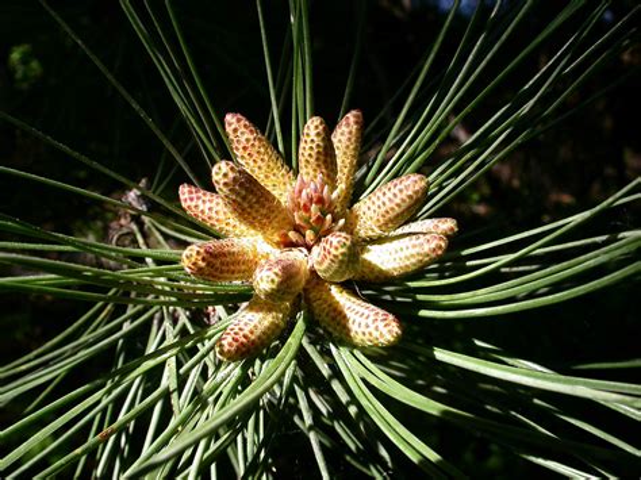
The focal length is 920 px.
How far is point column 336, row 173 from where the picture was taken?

207 millimetres

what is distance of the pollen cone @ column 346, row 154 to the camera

209 millimetres

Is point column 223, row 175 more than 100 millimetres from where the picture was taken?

Yes

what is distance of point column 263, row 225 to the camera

200 millimetres

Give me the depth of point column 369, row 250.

202 millimetres

